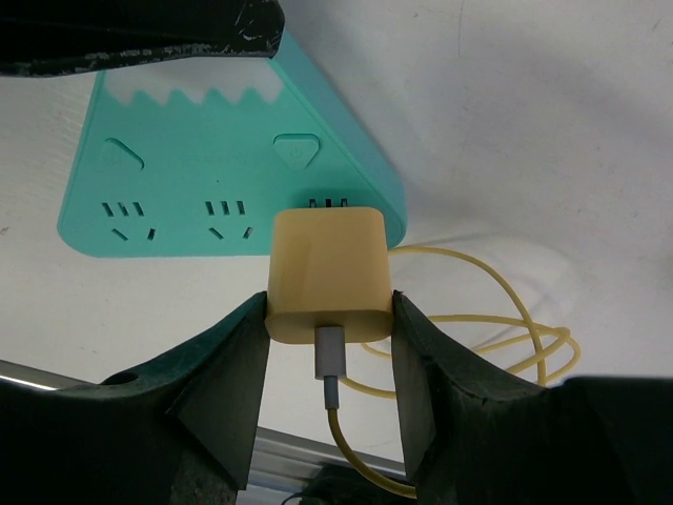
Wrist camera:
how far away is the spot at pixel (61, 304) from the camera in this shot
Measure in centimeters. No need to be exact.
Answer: 24 centimeters
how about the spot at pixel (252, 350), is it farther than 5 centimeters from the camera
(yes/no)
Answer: yes
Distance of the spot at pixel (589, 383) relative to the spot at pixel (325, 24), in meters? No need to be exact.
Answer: 0.16 meters
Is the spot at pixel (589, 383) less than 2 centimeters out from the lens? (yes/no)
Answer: no
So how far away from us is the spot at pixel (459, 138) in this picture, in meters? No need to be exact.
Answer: 0.19 meters
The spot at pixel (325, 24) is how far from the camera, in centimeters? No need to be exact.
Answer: 16 centimeters
